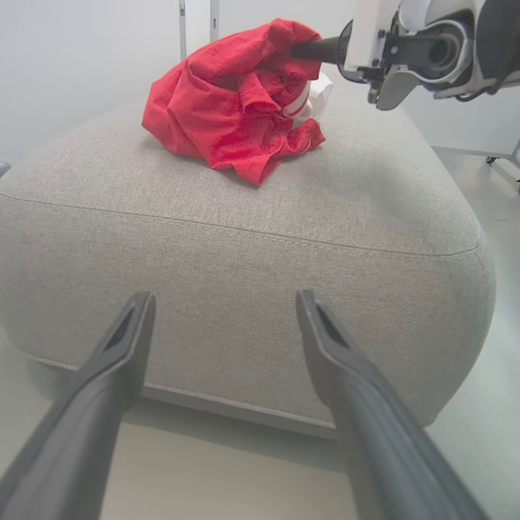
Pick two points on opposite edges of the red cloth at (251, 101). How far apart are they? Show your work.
Physical size ≈ 16.0 cm
Opposite edges: (175, 152), (313, 61)
Size in pixels = √((313 − 175)² + (152 − 61)²) = 165 px
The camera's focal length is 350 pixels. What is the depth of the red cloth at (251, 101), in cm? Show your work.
Distance = focal length × physical size / size in pixels = 350 × 16.0 / 165 = 33.9 cm
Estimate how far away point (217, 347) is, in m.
0.367
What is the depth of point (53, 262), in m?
0.358
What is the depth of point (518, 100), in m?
1.250
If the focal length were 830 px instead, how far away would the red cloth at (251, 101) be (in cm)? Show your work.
Distance = focal length × physical size / size in pixels = 830 × 16.0 / 165 = 80.5 cm
